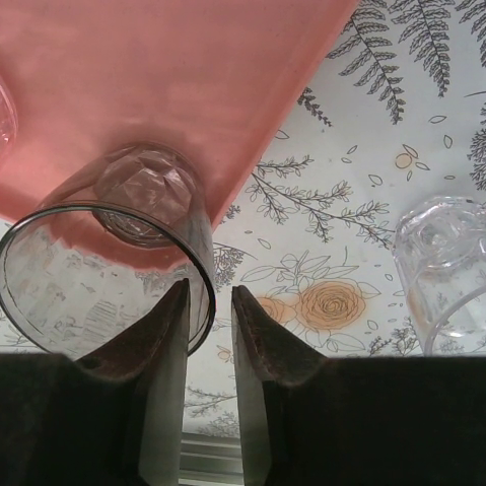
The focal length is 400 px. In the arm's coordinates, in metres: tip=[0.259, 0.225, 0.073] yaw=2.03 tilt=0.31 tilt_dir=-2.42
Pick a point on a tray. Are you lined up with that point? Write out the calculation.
Tray: at (143, 70)
Going straight down, the gripper lands at: (210, 292)
Gap right in the picture ≈ -0.033 m
Gap up in the picture ≈ 0.068 m
Picture right, in the arm's axes = (cos(yaw), sin(yaw)) = (cos(2.03), sin(2.03)) = (-0.443, 0.896)
Picture up, in the arm's axes = (-sin(yaw), cos(yaw)) = (-0.896, -0.443)
Move = gap right × picture right + gap up × picture up = -0.033 × (-0.443, 0.896) + 0.068 × (-0.896, -0.443) = (-0.046, -0.060) m
Target = tip + move = (0.259, 0.225) + (-0.046, -0.060) = (0.213, 0.165) m
Length of the move = √((-0.046)² + (-0.060)²) = 0.076 m
Lined up (within 0.02 m)? 0.076 ≥ 0.02, so no
